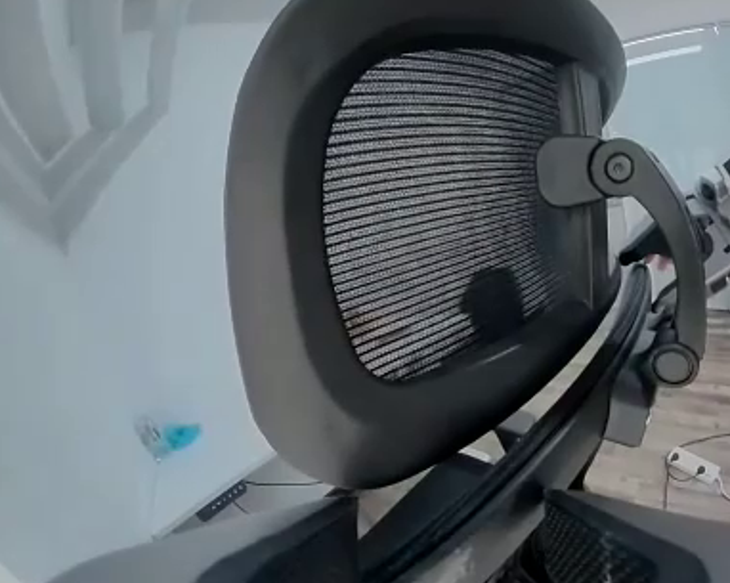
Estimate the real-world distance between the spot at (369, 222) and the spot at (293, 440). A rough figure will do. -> 81 mm.
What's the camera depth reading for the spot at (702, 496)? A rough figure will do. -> 421 mm.
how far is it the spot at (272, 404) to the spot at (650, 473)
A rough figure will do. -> 1498 mm.
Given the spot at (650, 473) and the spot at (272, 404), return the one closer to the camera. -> The spot at (272, 404).
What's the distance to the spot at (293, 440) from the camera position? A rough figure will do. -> 91 mm.
